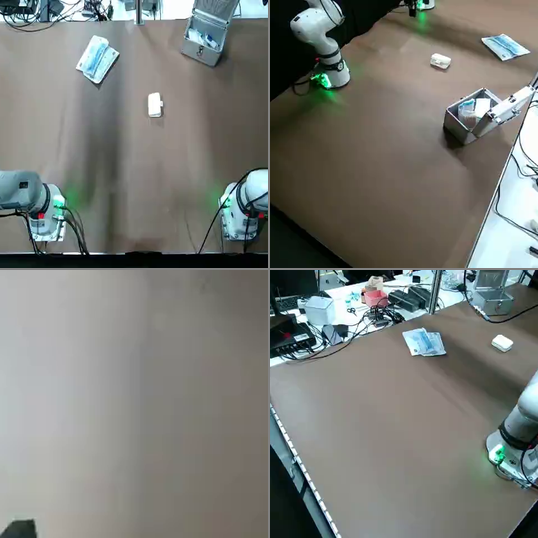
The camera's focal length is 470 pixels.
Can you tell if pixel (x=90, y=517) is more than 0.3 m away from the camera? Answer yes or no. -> yes
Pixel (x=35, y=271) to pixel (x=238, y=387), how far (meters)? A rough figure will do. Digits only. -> 0.32
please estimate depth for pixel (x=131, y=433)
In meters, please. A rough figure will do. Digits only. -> 0.69
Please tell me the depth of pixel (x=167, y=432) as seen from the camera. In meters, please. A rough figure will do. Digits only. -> 0.68
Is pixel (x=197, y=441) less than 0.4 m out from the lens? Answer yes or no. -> no
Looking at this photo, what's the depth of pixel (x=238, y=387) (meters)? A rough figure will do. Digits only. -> 0.65
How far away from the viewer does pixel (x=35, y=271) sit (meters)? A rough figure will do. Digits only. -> 0.66
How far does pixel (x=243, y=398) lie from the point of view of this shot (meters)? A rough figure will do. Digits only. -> 0.65
